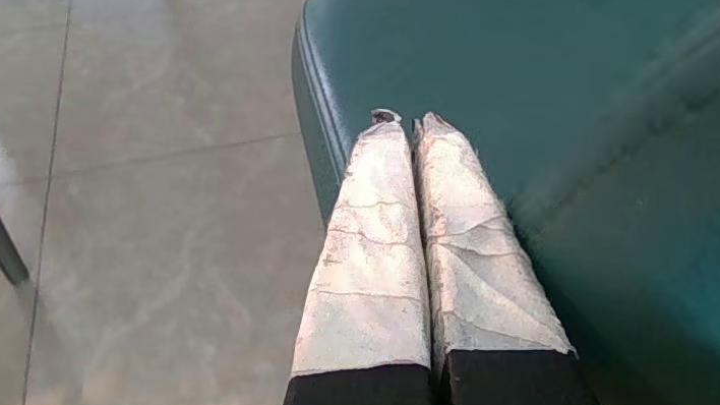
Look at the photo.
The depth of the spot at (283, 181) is 119 cm.
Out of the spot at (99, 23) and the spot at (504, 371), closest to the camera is the spot at (504, 371).
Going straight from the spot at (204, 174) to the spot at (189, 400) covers 46 cm.
